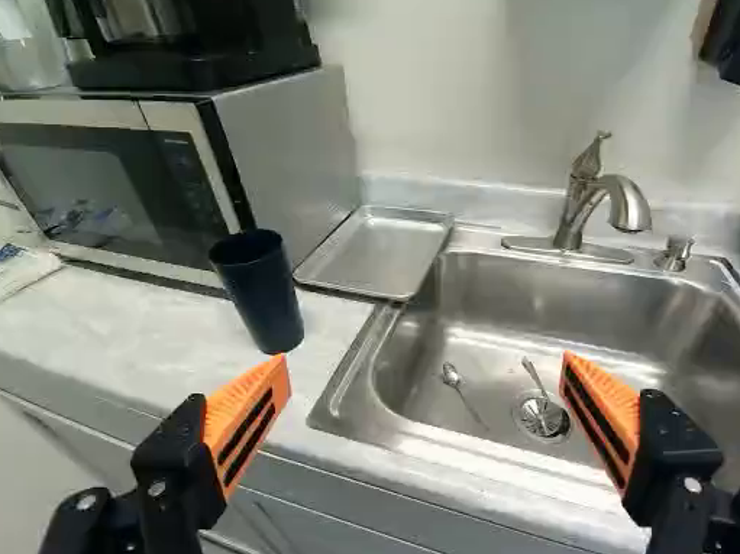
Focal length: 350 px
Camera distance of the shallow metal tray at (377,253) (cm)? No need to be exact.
72 centimeters
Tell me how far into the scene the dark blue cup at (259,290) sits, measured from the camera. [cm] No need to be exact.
44 centimeters
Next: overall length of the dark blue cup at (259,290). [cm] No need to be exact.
18 centimeters
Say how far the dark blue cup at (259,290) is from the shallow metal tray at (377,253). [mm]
316 millimeters
